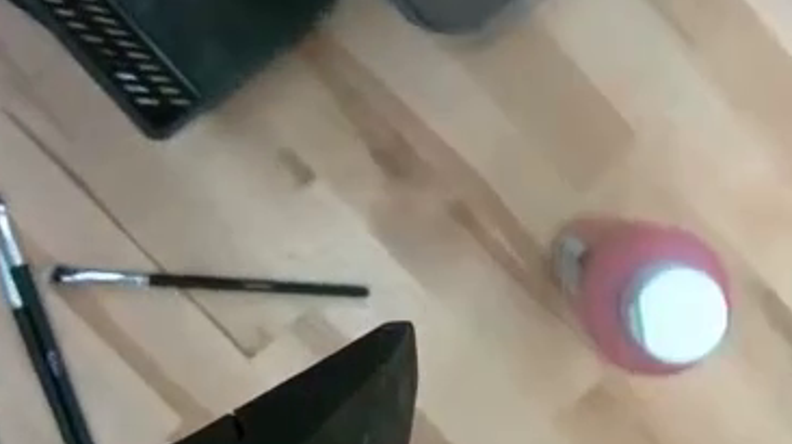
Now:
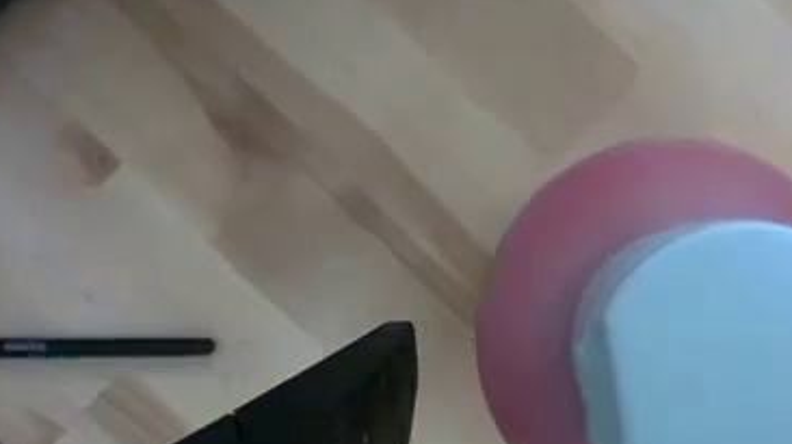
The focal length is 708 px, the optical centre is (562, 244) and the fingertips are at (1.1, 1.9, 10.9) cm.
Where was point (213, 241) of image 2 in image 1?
[370, 228]
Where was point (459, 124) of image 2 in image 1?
[528, 168]
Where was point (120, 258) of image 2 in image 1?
[313, 235]
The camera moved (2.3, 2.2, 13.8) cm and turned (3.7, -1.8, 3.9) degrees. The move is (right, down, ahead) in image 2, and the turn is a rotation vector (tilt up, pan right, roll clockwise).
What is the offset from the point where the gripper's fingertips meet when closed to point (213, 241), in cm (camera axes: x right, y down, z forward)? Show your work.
Match in image 1: (370, 228)
Lens distortion: small
With the camera's turn undone = (370, 228) rotated by (-3.7, 1.8, -3.9) degrees = (394, 286)
Shift in x = 394 − 213 = 181 px
Pixels from centre = 394 − 562 = -168 px
Depth = (focal length × move right − pixels from centre × move ahead) ÷ shift = (708 × 2.3 − (-168) × 13.8) ÷ 181 = (1628.4 − (-2318.4)) ÷ 181 = 3946.8 ÷ 181 = 21.8 cm
Right of the camera = (x − centre x) × depth ÷ focal length = (213 − 562) × 21.8 ÷ 708 = -10.7 cm
Down from the camera = (y − centre y) × depth ÷ focal length = (241 − 244) × 21.8 ÷ 708 = -0.1 cm
From the fingertips = (right, down, depth) − fingertips = (-10.7, -0.1, 21.8) − (1.1, 1.9, 10.9) = (-11.8, -2.0, 10.9) cm
Between the fingers? no
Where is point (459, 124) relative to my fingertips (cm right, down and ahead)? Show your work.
Match in image 1: (528, 168)
Lens distortion: small
With the camera's turn undone = (528, 168) rotated by (-3.7, 1.8, -3.9) degrees = (547, 216)
Shift in y = 216 − 124 = 92 px
Pixels from centre = 216 − 244 = -28 px
Depth = (focal length × move down − pixels from centre × move ahead) ÷ shift = (708 × 2.2 − (-28) × 13.8) ÷ 92 = (1557.6 − (-386.4)) ÷ 92 = 1944 ÷ 92 = 21.1 cm
Right of the camera = (x − centre x) × depth ÷ focal length = (459 − 562) × 21.1 ÷ 708 = -3.1 cm
Down from the camera = (y − centre y) × depth ÷ focal length = (124 − 244) × 21.1 ÷ 708 = -3.6 cm
From the fingertips = (right, down, depth) − fingertips = (-3.1, -3.6, 21.1) − (1.1, 1.9, 10.9) = (-4.2, -5.5, 10.2) cm
Between the fingers? no
